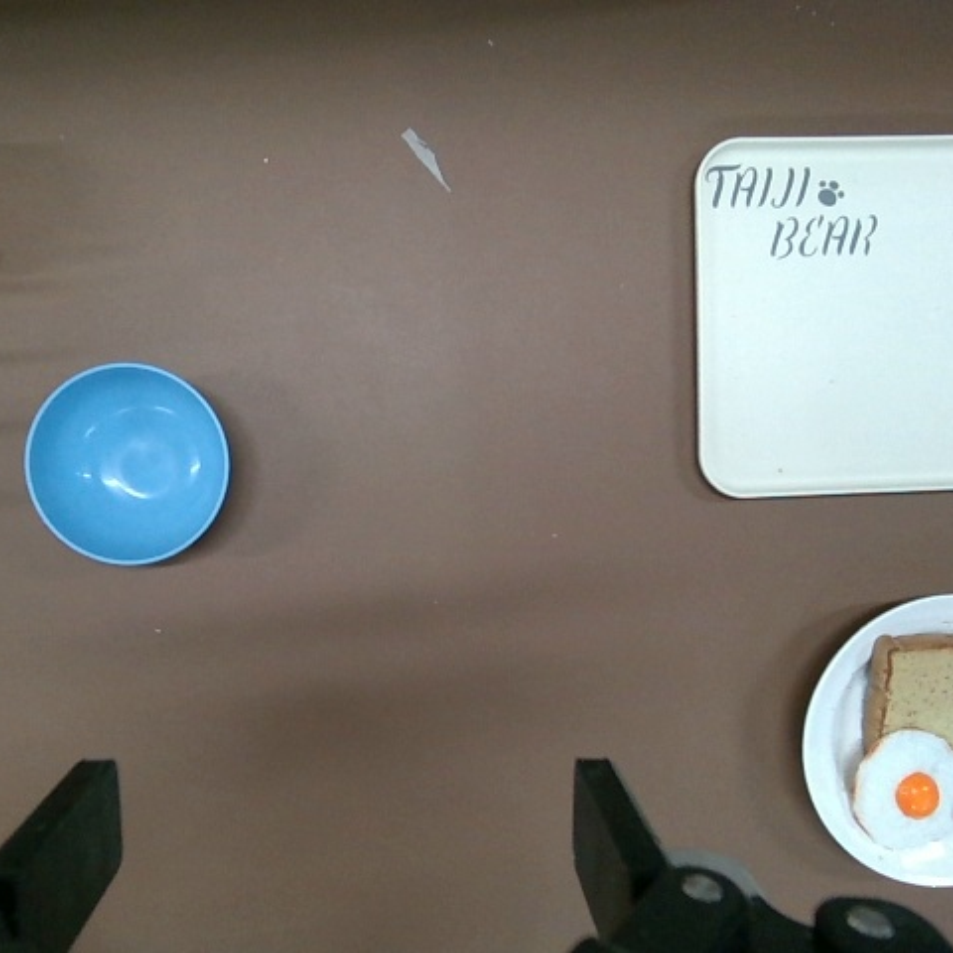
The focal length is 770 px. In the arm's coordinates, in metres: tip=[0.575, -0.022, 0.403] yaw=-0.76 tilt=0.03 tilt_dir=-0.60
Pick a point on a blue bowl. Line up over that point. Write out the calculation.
Blue bowl: at (124, 447)
Spot straight below the gripper: (366, 525)
Error right in the image ~ -0.170 m
Error up in the image ~ 0.062 m
Image right, in the arm's axes = (cos(yaw), sin(yaw)) = (cos(-0.76), sin(-0.76)) = (0.725, -0.689)
Image up, in the arm's axes = (-sin(yaw), cos(yaw)) = (0.689, 0.725)
Move = error right * image right + error up * image up = -0.170 * (0.725, -0.689) + 0.062 * (0.689, 0.725) = (-0.081, 0.162) m
Goal = tip + move = (0.575, -0.022) + (-0.081, 0.162) = (0.494, 0.140) m
Distance to move = sqrt((-0.081)**2 + 0.162**2) = 0.181 m
Lined up to begin with (within 0.02 m)? 0.181 >= 0.02, so no
